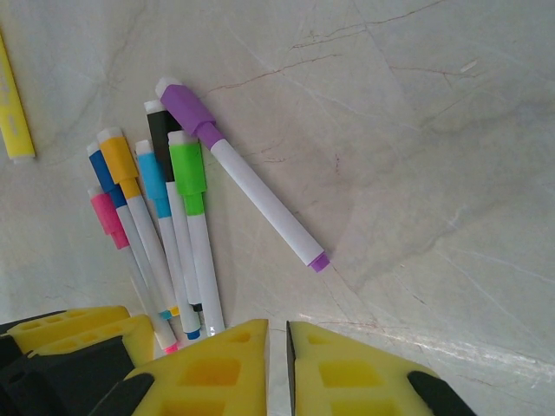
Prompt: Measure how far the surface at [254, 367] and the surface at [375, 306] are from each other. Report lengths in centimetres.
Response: About 8.9 centimetres

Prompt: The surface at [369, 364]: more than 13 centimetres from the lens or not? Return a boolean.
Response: False

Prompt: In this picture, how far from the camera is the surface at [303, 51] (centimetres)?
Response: About 13.3 centimetres

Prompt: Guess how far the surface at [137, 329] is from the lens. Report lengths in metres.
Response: About 0.183 metres

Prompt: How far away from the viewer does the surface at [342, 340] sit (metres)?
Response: About 0.077 metres

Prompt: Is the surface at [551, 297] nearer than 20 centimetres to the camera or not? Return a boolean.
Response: True

